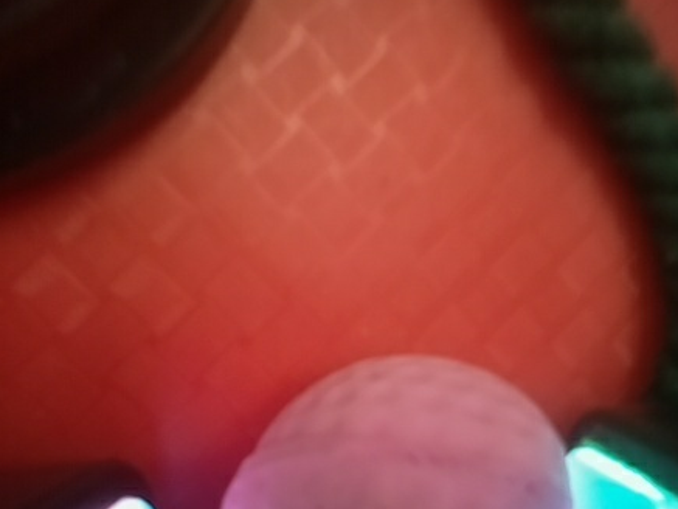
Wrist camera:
How far off is the surface at x=658, y=235 from the surface at x=217, y=432 (centimetres)? Number only. 8
Estimate the real-world distance between the surface at x=377, y=38 and the surface at x=489, y=354. In centimetres, please. Number only. 5
How much is the distance from the surface at x=581, y=84 to the surface at x=498, y=157 (centimetres)? Number only. 2
What is the distance between the camera and the surface at x=217, y=432 (centimetres)? Number only. 7
